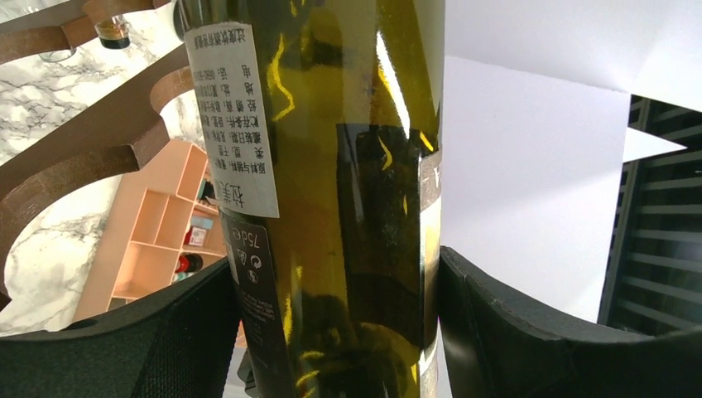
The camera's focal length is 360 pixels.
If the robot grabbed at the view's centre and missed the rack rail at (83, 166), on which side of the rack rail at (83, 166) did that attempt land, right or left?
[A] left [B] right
B

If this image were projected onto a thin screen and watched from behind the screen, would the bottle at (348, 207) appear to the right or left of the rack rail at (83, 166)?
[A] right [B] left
B

